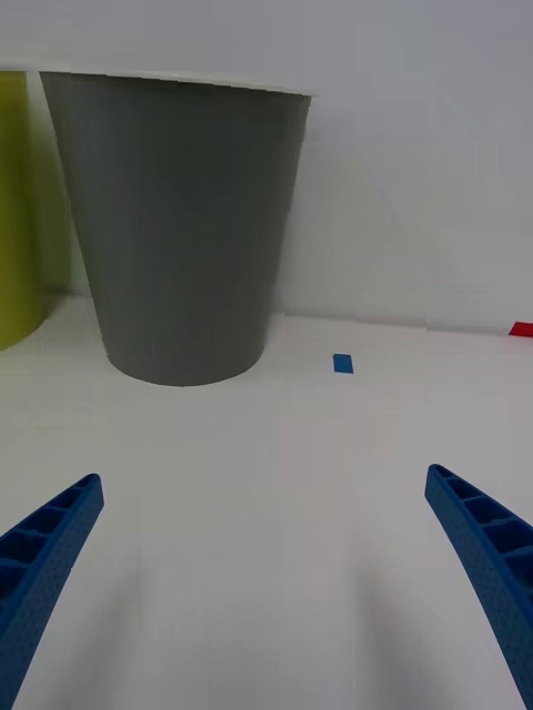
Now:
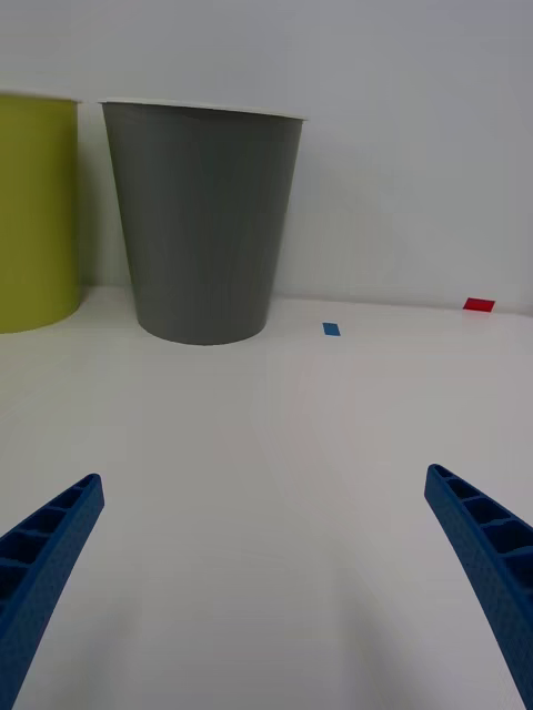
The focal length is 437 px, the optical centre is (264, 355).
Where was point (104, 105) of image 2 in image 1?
[44, 77]
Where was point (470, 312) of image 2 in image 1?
[514, 338]
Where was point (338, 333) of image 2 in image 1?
[350, 367]
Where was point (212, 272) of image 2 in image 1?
[187, 297]
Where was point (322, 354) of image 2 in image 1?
[328, 400]
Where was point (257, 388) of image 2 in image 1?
[236, 456]
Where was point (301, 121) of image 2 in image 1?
[308, 98]
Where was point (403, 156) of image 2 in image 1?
[442, 147]
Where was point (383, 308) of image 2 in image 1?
[408, 333]
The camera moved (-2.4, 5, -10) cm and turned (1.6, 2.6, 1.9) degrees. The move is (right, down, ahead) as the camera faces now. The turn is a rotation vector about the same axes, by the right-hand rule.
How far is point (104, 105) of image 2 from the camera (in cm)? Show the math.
In image 1: (44, 77)
Lens distortion: small
With the camera's turn undone = (44, 77) rotated by (-1.6, -2.6, -1.9) degrees = (14, 95)
Disparity in x = 14 - 104 = -90 px
Pixels from centre = 14 - 264 = -250 px
Depth = (focal length × move right - pixels from centre × move ahead) / disparity = (437 × (-2.4) - (-250) × (-10)) / (-90) = (-1048.8 - 2500) / (-90) = -3548.8 / (-90) = 39.4 cm
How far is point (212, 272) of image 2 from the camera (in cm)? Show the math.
In image 1: (187, 297)
Lens distortion: small
With the camera's turn undone = (187, 297) rotated by (-1.6, -2.6, -1.9) degrees = (165, 312)
Disparity in x = 165 - 212 = -47 px
Pixels from centre = 165 - 264 = -99 px
Depth = (focal length × move right - pixels from centre × move ahead) / disparity = (437 × (-2.4) - (-99) × (-10)) / (-47) = (-1048.8 - 990) / (-47) = -2038.8 / (-47) = 43.4 cm
